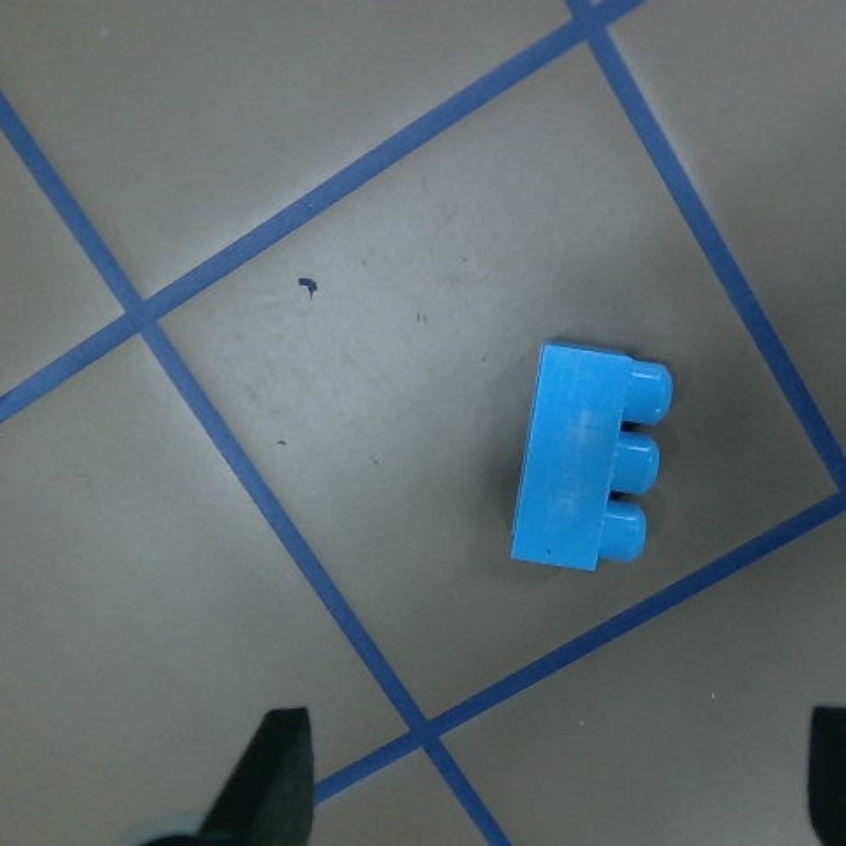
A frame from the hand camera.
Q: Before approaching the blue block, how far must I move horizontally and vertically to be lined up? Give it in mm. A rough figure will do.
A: 25 mm right, 51 mm up
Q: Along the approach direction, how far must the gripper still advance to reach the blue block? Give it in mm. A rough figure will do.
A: 191 mm
